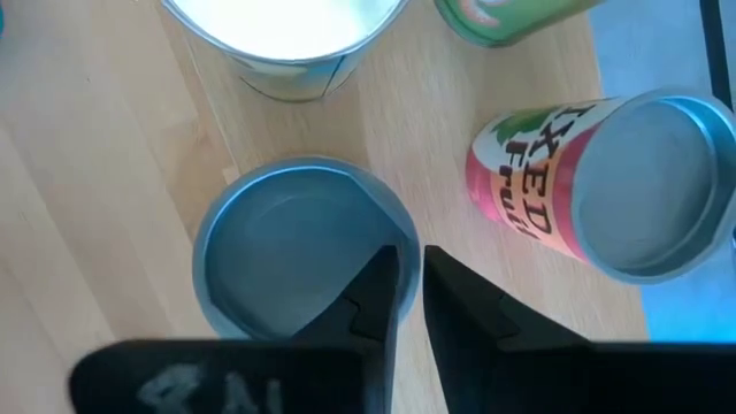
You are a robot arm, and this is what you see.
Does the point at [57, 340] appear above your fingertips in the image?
no
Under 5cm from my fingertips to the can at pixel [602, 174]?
no
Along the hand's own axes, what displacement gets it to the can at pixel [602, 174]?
6.8cm right / 2.2cm up / 2.4cm forward
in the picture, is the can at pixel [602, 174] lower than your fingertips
no
